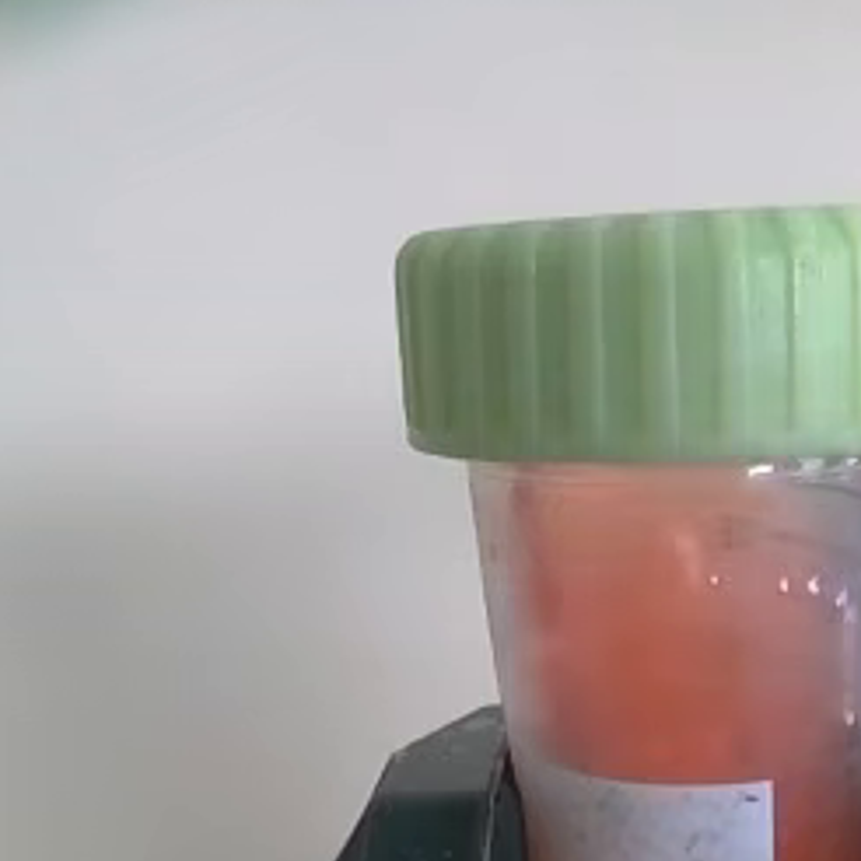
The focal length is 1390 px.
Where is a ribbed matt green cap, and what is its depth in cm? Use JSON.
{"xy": [722, 334], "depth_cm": 6.7}
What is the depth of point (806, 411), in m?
0.068
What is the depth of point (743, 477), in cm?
7.1
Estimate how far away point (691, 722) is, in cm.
7.4
